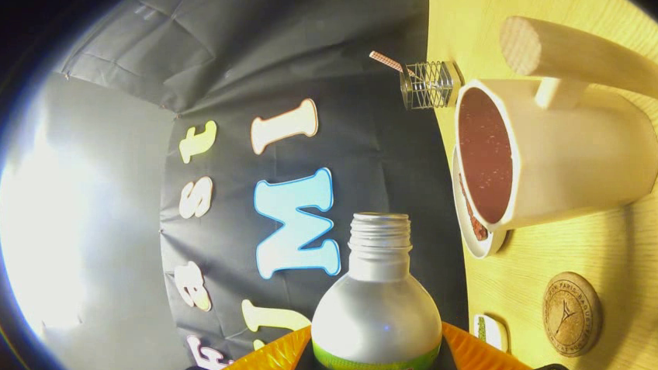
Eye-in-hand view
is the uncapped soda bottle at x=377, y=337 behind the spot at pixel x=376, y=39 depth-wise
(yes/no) no
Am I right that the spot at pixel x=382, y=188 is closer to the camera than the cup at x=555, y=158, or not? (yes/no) no
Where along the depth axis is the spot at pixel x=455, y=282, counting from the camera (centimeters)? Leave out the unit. 52.5
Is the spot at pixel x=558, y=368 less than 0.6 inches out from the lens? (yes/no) no
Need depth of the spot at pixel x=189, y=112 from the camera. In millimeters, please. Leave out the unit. 1204
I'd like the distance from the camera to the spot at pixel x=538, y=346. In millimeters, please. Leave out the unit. 138
